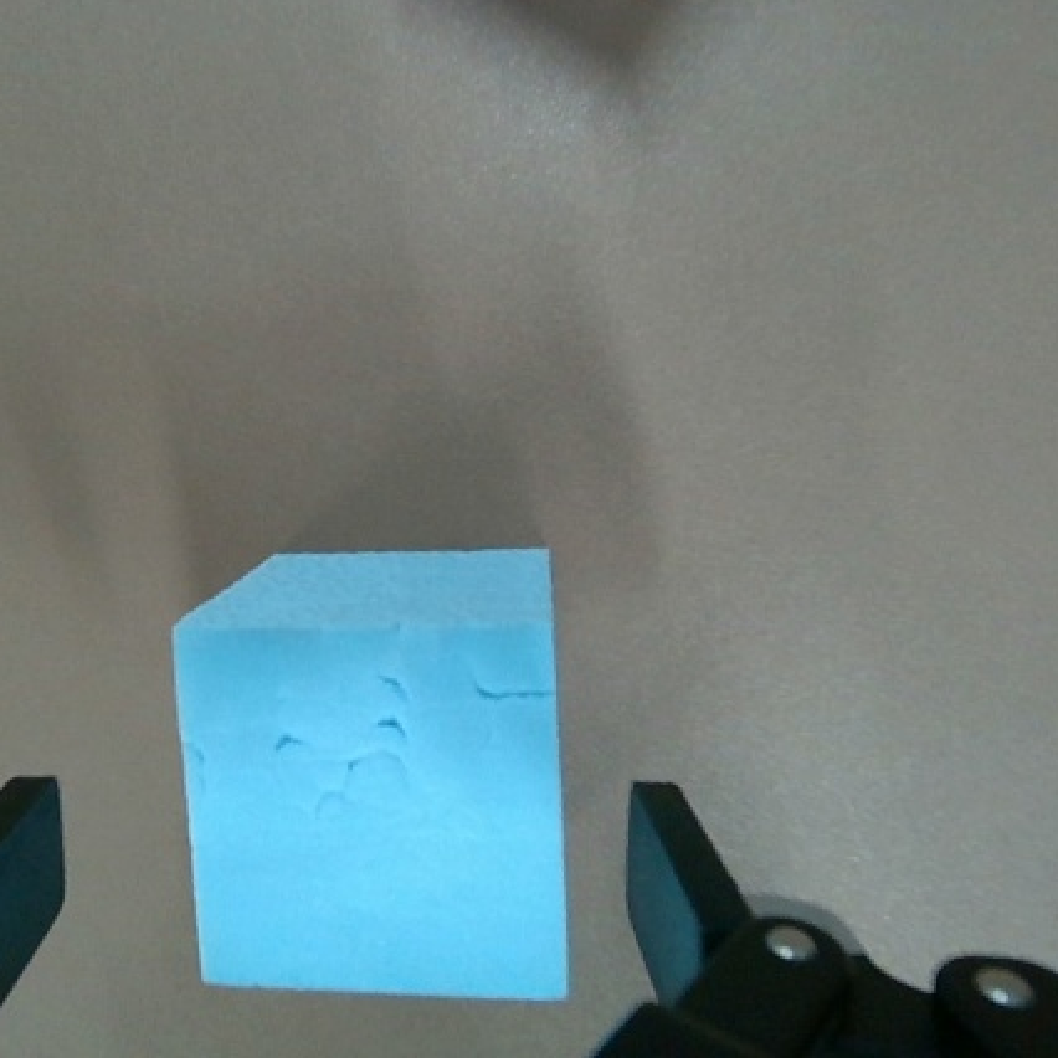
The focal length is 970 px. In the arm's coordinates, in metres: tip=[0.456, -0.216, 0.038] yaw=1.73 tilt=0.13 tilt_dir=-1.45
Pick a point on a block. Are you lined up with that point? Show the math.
Block: at (378, 788)
Going straight down, the gripper lands at: (344, 836)
Gap right in the picture: about 0.008 m
Gap up in the picture: about 0.014 m
Picture right, in the arm's axes = (cos(yaw), sin(yaw)) = (cos(1.73), sin(1.73)) = (-0.159, 0.987)
Picture up, in the arm's axes = (-sin(yaw), cos(yaw)) = (-0.987, -0.159)
Move = gap right * picture right + gap up * picture up = 0.008 * (-0.159, 0.987) + 0.014 * (-0.987, -0.159) = (-0.015, 0.006) m
New position = tip + move = (0.456, -0.216) + (-0.015, 0.006) = (0.441, -0.210) m
Distance to move = sqrt((-0.015)^2 + 0.006^2) = 0.016 m
Lined up (within 0.02 m)? 0.016 < 0.02, so yes
